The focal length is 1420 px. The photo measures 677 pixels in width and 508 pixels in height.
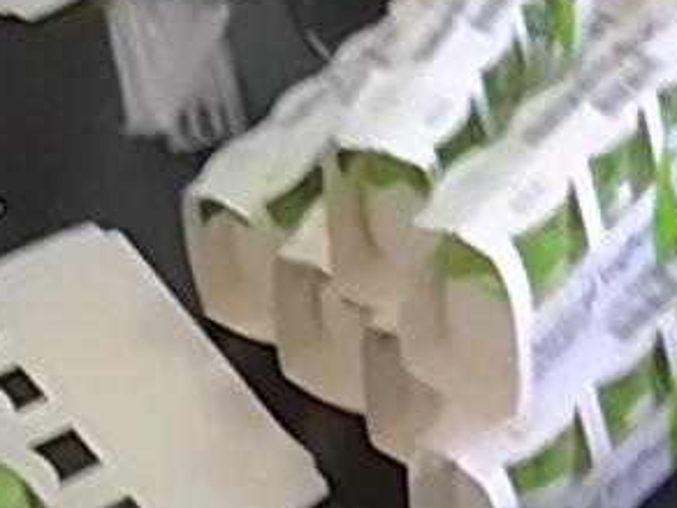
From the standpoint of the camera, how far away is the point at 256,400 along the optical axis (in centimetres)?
79.5

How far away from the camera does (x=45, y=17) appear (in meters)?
1.14

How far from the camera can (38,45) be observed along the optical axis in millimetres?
1099

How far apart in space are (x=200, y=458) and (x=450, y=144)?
0.23 m

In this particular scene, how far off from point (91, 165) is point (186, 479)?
280mm

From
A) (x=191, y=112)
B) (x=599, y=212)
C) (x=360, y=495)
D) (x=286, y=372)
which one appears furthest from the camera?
(x=191, y=112)

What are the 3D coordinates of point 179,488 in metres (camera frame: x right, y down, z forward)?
(-0.082, 0.122, 0.755)

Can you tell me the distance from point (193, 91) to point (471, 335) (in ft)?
1.37

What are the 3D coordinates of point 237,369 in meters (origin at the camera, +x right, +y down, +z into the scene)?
(-0.056, 0.065, 0.813)

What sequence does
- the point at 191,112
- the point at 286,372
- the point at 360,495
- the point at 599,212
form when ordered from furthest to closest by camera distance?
the point at 191,112, the point at 286,372, the point at 360,495, the point at 599,212

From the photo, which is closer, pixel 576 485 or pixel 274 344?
pixel 576 485

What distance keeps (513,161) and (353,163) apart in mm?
106

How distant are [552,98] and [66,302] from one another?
35.2cm

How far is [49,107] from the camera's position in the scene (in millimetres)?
1018

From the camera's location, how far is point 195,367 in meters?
0.82

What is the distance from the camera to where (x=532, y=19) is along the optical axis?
755 millimetres

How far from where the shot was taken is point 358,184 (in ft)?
2.32

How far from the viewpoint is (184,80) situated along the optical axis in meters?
1.02

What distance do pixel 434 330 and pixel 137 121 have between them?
39.0 centimetres

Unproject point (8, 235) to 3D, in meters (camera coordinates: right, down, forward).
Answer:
(-0.208, -0.012, 0.921)

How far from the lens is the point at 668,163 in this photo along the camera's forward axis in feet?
2.23

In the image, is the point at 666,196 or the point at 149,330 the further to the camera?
the point at 149,330

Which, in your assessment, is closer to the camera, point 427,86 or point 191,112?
point 427,86
